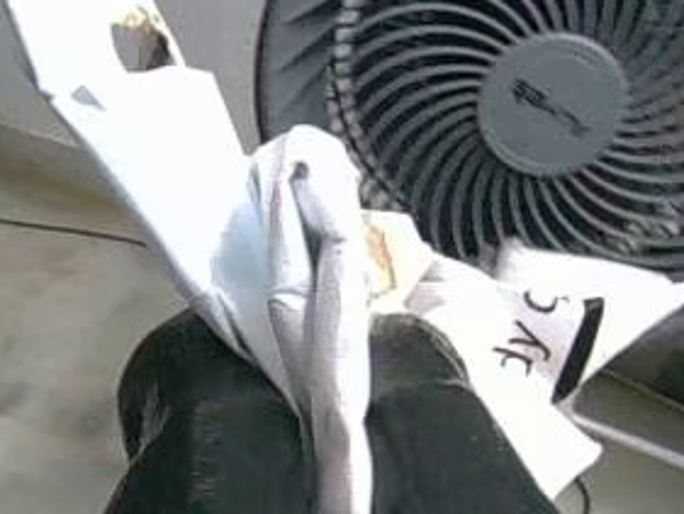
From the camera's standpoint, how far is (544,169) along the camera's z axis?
0.442 metres

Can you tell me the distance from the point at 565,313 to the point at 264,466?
0.053 meters

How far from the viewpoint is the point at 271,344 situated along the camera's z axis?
7.5 centimetres

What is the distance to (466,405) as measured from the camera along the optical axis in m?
0.072

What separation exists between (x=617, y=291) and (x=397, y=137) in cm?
34.8

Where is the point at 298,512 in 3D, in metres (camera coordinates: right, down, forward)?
(-0.003, 0.016, 0.062)

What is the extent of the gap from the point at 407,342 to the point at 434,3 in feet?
1.209

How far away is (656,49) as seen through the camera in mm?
429

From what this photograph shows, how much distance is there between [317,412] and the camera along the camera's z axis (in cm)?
7.0

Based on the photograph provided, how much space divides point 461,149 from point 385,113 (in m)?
0.037

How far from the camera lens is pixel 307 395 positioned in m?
0.072

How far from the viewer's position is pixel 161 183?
0.083 m

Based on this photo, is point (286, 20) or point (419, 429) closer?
point (419, 429)

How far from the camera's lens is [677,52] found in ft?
1.406

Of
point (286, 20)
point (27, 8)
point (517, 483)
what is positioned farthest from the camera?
point (286, 20)

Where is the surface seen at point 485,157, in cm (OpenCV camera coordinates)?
(6.2, -4.3, 45.2)

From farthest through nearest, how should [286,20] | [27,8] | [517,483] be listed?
[286,20], [27,8], [517,483]

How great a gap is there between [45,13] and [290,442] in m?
0.050

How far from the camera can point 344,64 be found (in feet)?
1.458

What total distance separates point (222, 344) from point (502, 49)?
1.223 feet

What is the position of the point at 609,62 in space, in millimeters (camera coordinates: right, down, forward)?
(107, -78, 425)

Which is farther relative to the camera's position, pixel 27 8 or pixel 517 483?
pixel 27 8

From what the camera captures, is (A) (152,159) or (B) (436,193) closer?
(A) (152,159)
